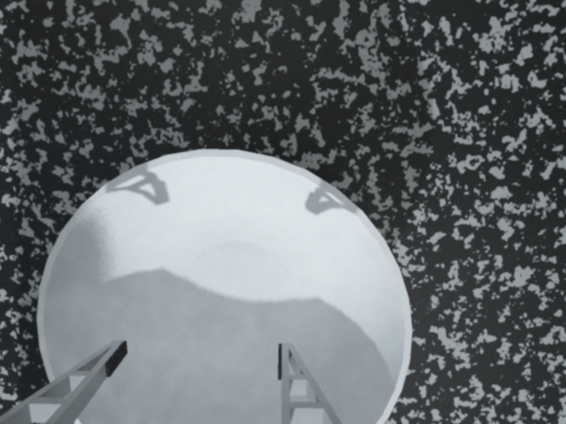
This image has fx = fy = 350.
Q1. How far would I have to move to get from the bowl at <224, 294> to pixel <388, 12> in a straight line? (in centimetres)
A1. approx 17.7 centimetres

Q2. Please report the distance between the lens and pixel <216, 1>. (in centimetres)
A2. That's 18.4 centimetres.

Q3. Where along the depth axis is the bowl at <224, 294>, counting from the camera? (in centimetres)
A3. About 20.5 centimetres.

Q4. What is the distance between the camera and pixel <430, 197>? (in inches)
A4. It's roughly 7.7 inches from the lens.

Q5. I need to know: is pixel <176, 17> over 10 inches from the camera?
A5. No.

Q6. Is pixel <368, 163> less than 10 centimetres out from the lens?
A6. No.

